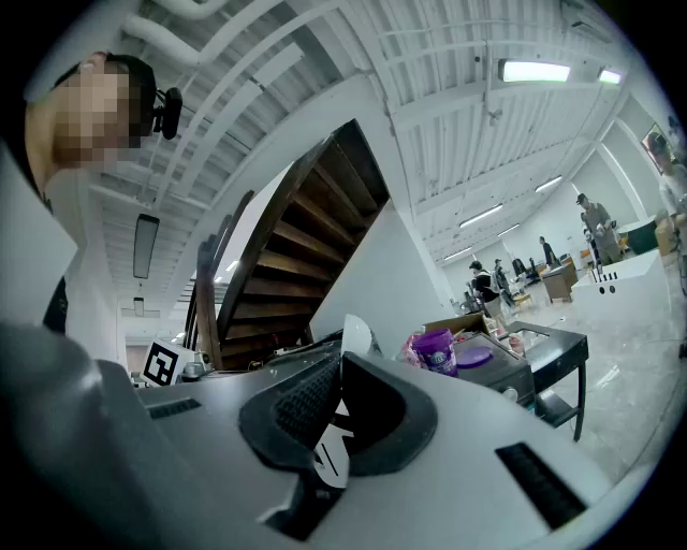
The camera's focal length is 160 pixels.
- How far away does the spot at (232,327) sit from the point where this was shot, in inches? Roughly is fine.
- 54 inches
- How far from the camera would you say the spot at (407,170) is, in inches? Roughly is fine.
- 56 inches
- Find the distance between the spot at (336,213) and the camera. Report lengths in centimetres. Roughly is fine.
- 162 centimetres
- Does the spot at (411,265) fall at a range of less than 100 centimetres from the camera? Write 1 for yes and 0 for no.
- 0
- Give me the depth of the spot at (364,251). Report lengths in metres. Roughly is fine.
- 2.09 metres
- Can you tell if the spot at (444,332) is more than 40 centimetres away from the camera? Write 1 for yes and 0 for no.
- 1
